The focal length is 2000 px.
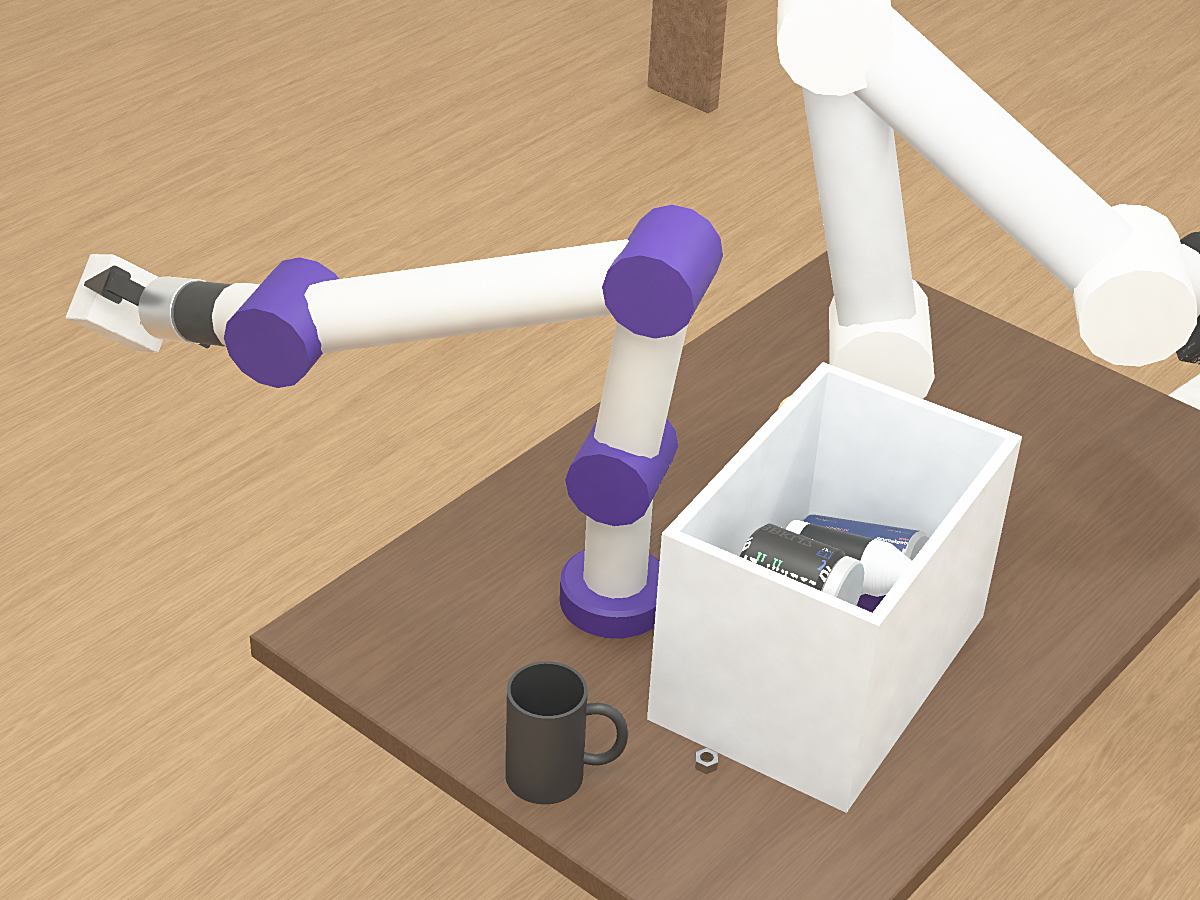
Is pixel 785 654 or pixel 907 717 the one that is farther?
pixel 907 717

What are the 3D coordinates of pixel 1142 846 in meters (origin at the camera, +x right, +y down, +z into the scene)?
(0.726, 0.531, 2.675)

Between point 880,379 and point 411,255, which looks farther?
point 411,255

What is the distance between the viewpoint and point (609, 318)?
361.1cm

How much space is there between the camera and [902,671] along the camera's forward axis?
1.718 m

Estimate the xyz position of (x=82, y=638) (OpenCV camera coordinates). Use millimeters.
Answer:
(-752, 274, 2904)

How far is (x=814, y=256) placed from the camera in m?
3.805

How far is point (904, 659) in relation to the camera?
170.8 cm

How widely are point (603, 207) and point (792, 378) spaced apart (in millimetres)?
1744

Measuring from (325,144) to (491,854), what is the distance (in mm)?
1894

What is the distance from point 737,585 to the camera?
1652 millimetres

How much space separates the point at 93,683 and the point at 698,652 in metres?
1.381

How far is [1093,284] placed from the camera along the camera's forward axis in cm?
180.2

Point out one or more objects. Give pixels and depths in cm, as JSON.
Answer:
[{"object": "mug", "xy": [552, 741], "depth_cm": 167.1}]

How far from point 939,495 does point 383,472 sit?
59.93 inches

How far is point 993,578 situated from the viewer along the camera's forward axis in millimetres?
1975

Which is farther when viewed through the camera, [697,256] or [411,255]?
[411,255]

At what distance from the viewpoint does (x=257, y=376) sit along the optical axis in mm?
1718
